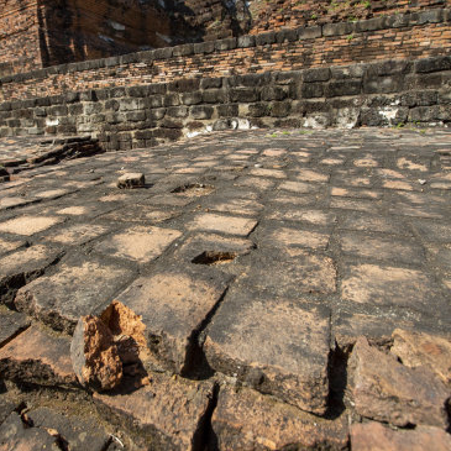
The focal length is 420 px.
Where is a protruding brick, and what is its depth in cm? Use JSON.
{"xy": [174, 310], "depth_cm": 66.3}
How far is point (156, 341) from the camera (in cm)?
61.0
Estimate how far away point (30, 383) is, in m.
0.633
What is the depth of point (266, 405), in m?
0.534
